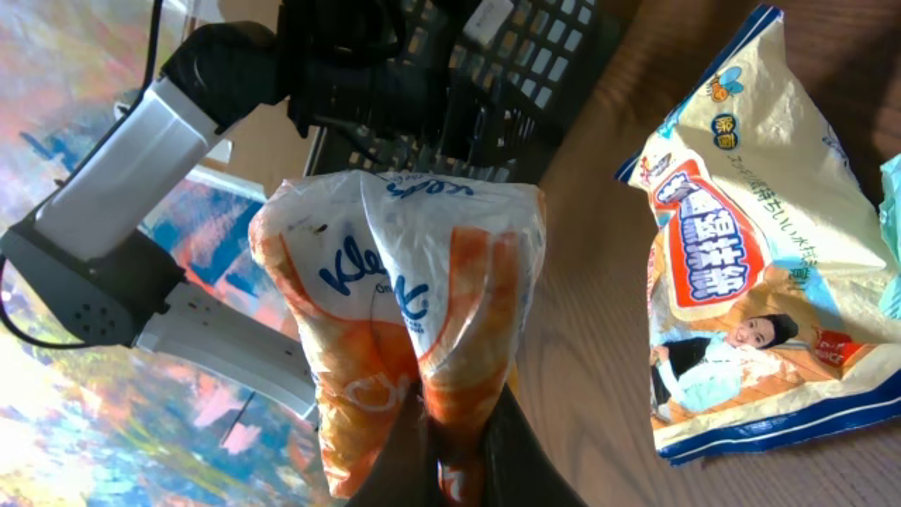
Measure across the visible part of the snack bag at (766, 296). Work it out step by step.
Actual size ~ 19.8 cm
Edges: (732, 41), (787, 443)
Apparent size = sqrt((787 - 732)**2 + (443 - 41)**2) = 406 px
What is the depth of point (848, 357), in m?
0.171
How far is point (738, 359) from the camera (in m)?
0.196
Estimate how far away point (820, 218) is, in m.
0.194
